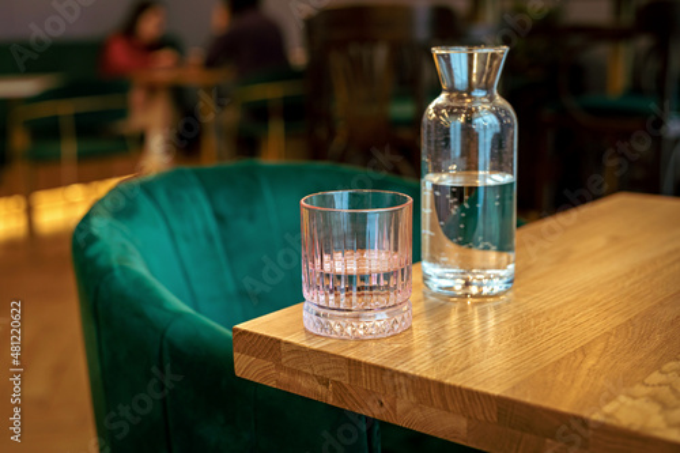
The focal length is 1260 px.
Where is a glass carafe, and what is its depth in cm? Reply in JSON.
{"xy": [468, 177], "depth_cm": 110.8}
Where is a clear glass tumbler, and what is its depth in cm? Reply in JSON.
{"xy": [357, 263], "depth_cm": 100.9}
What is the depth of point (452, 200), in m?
1.100
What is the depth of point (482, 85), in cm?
109.9
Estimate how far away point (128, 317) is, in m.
1.175
